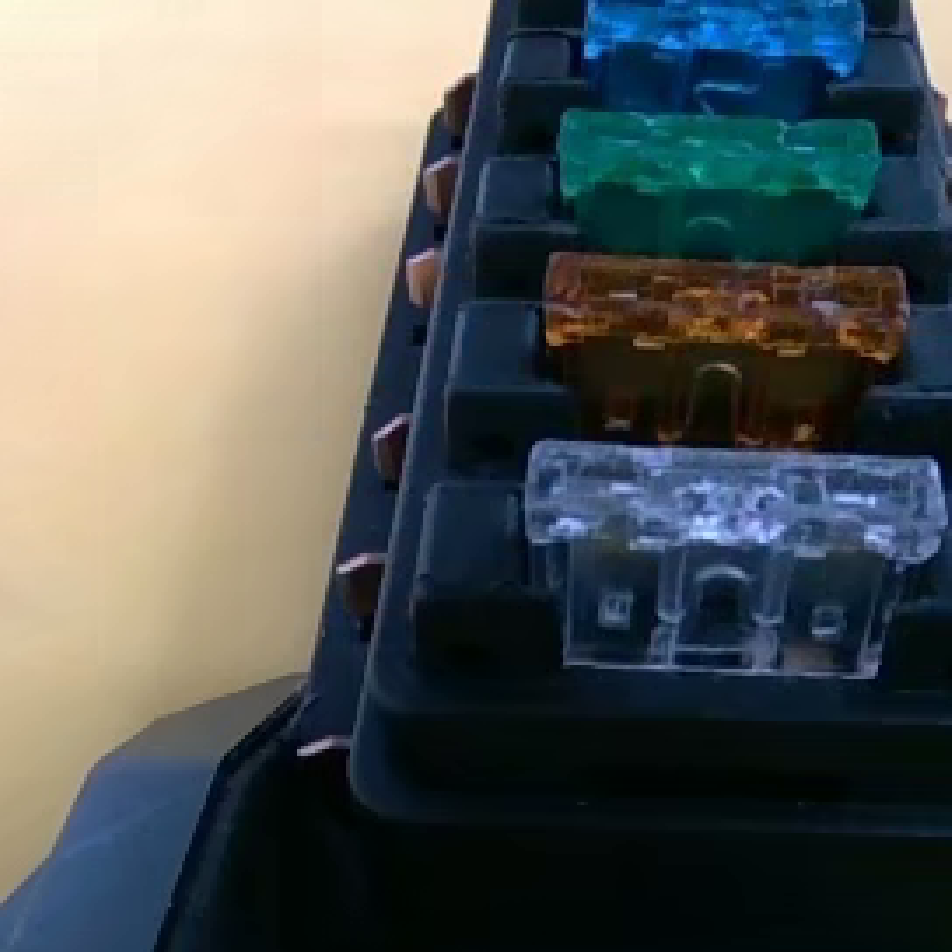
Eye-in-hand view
| camera-nearest of the blue fuse at [666, 47] and the small purplish blade-type fuse at [680, 554] | the small purplish blade-type fuse |
